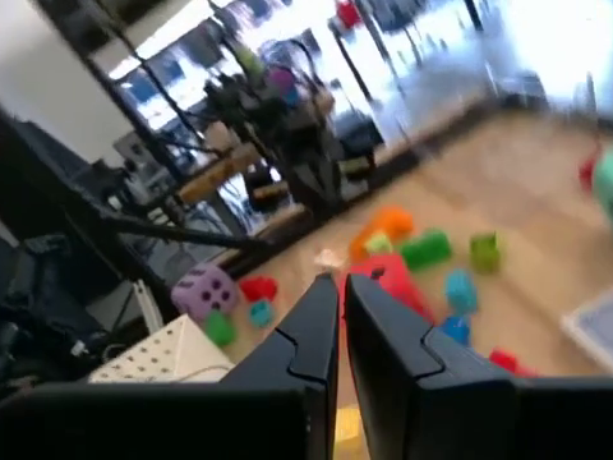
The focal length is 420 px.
Depth to point (x=44, y=96), please. [m]
=> Roughly 3.69 m from the viewpoint.
Depth to point (x=512, y=31), please. [m]
=> Roughly 3.98 m from the viewpoint.
Depth to point (x=193, y=203), please. [m]
=> Roughly 1.79 m from the viewpoint.
Depth to point (x=480, y=270), please. [m]
=> Roughly 0.46 m from the viewpoint.
Depth to point (x=451, y=24), please. [m]
=> Roughly 4.23 m from the viewpoint.
Depth to point (x=557, y=30), please. [m]
=> Roughly 3.39 m from the viewpoint.
